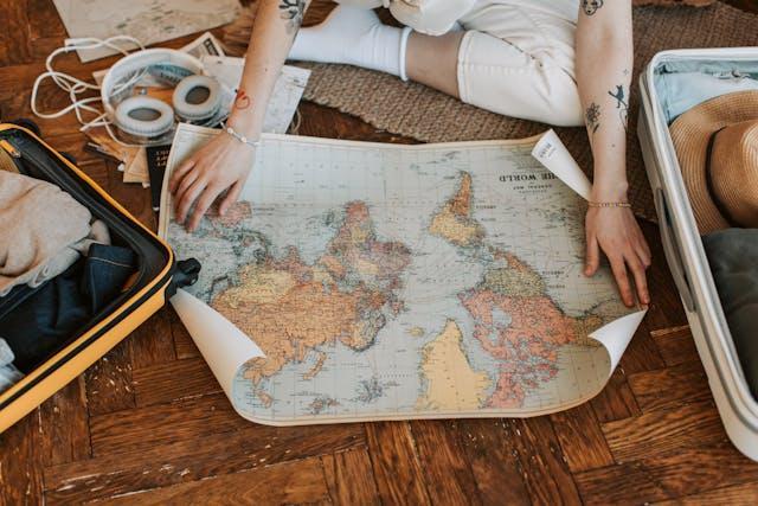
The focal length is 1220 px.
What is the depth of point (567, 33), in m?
2.151
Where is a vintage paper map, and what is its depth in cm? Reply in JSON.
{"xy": [398, 286], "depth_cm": 199.5}
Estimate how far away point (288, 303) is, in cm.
196.7
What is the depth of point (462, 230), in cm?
205.4
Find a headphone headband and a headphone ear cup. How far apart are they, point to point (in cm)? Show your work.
Headphone headband: pixel (145, 64), depth ~ 222.4 cm
Headphone ear cup: pixel (145, 116), depth ~ 216.1 cm
Difference across the image ~ 10.3 cm
Depth difference = 222.4 - 216.1 = 6.3 cm
Total distance = sqrt(difference across the image**2 + depth difference**2) = sqrt(10.3**2 + 6.3**2) = 12.1 cm
